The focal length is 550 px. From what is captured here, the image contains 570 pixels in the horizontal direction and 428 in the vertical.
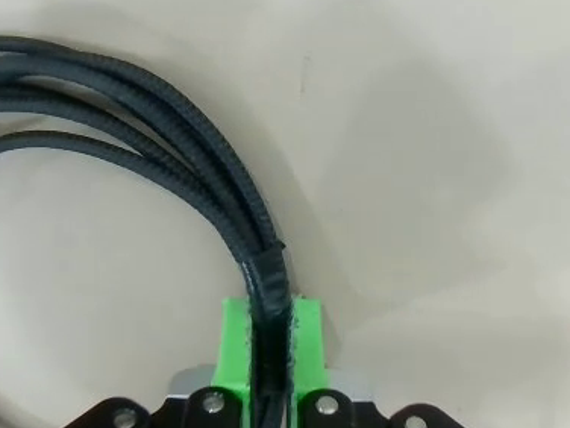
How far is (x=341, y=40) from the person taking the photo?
13.0cm

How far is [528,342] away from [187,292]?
10.7 centimetres

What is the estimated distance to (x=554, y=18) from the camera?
12.5 cm

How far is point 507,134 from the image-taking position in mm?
137

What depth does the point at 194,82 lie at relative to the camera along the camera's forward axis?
13.5 cm

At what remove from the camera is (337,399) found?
10.3 cm

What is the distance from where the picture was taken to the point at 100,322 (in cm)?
16.3

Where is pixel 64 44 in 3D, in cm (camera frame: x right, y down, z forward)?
(-5.8, -4.3, 13.1)

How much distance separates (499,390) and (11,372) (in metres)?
0.17

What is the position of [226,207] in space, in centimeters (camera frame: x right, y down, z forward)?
(-1.4, -0.2, 13.5)

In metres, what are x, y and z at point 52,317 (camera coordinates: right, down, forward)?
(-0.074, 0.033, 0.163)

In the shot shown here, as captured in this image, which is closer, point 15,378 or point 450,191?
point 450,191

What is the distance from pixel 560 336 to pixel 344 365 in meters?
0.07

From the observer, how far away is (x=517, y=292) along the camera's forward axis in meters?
0.15

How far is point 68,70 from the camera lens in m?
0.13

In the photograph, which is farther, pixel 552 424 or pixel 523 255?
pixel 552 424

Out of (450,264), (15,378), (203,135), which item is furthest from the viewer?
(15,378)

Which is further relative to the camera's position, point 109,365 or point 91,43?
point 109,365

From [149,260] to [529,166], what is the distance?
0.358 ft

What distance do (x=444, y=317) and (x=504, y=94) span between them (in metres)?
0.07

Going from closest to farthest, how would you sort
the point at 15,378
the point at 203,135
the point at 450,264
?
1. the point at 203,135
2. the point at 450,264
3. the point at 15,378

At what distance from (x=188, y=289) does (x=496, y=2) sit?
0.376ft

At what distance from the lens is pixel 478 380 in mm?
168
